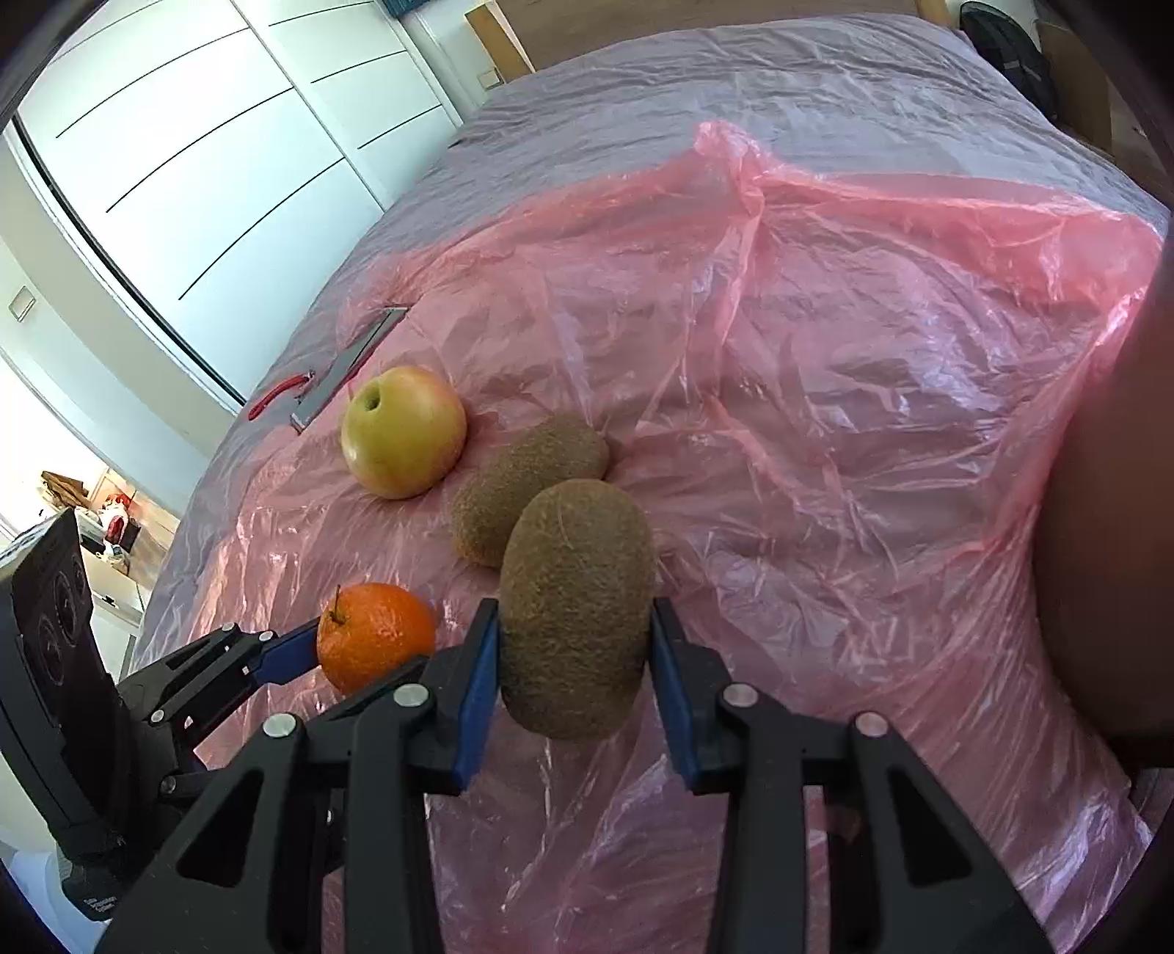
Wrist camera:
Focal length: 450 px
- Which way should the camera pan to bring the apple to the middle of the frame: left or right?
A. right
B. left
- B.
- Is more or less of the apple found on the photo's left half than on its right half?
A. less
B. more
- B.
